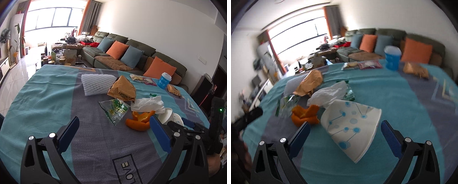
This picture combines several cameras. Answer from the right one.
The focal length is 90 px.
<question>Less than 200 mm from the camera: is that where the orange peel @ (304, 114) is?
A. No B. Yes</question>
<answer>B.</answer>
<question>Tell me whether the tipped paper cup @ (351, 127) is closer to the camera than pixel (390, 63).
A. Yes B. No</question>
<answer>A.</answer>
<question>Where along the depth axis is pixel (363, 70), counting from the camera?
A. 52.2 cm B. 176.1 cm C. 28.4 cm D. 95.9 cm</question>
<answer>C.</answer>
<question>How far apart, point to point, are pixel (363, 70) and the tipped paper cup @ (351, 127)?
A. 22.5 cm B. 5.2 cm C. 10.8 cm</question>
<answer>A.</answer>
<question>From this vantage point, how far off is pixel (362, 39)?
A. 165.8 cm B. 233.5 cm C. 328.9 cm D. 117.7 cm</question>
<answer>A.</answer>
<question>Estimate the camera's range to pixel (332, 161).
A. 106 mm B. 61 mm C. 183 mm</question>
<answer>A.</answer>
